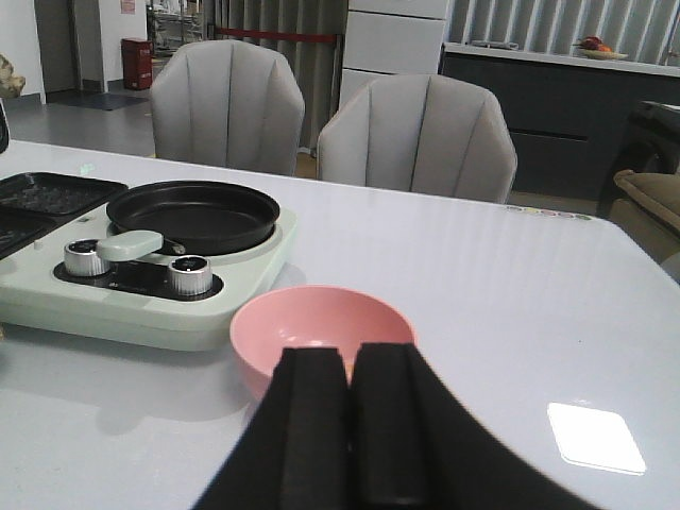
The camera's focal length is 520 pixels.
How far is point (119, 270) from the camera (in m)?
0.419
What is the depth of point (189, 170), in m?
0.898
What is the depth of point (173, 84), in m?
1.658
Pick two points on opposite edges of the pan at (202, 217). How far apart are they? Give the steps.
Physical span ~ 15.3 cm
Edges: (109, 218), (276, 218)
Span in pixels = 276 - 109 = 167 px
